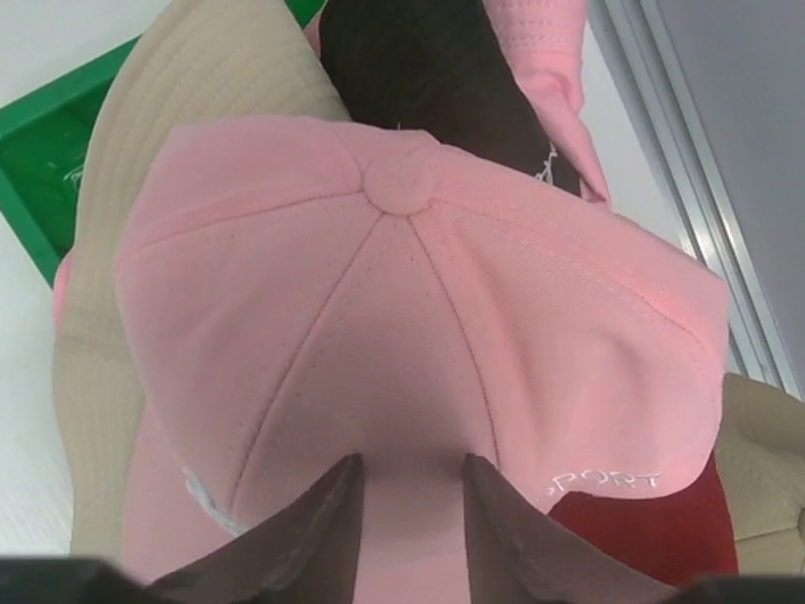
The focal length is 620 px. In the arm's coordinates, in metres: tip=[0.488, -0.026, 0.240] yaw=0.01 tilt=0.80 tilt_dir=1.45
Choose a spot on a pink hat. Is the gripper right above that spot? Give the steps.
Pink hat: at (412, 350)
Spot straight below the gripper: (403, 456)
Gap right in the picture: about 0.002 m
Gap up in the picture: about 0.027 m
Picture right, in the arm's axes = (cos(yaw), sin(yaw)) = (cos(0.01), sin(0.01)) = (1.000, 0.010)
Picture up, in the arm's axes = (-sin(yaw), cos(yaw)) = (-0.010, 1.000)
Move = gap right * picture right + gap up * picture up = 0.002 * (1.000, 0.010) + 0.027 * (-0.010, 1.000) = (0.002, 0.027) m
Goal = tip + move = (0.488, -0.026) + (0.002, 0.027) = (0.490, 0.001) m
Length of the move = sqrt(0.002^2 + 0.027^2) = 0.027 m
Lined up (within 0.02 m)? 0.027 >= 0.02, so no
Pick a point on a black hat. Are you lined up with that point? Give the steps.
Black hat: at (427, 81)
Spot straight below the gripper: (403, 456)
Gap right in the picture: about 0.022 m
Gap up in the picture: about 0.132 m
Picture right, in the arm's axes = (cos(yaw), sin(yaw)) = (cos(0.01), sin(0.01)) = (1.000, 0.010)
Picture up, in the arm's axes = (-sin(yaw), cos(yaw)) = (-0.010, 1.000)
Move = gap right * picture right + gap up * picture up = 0.022 * (1.000, 0.010) + 0.132 * (-0.010, 1.000) = (0.021, 0.132) m
Goal = tip + move = (0.488, -0.026) + (0.021, 0.132) = (0.509, 0.106) m
Length of the move = sqrt(0.021^2 + 0.132^2) = 0.134 m
Lined up (within 0.02 m)? 0.134 >= 0.02, so no
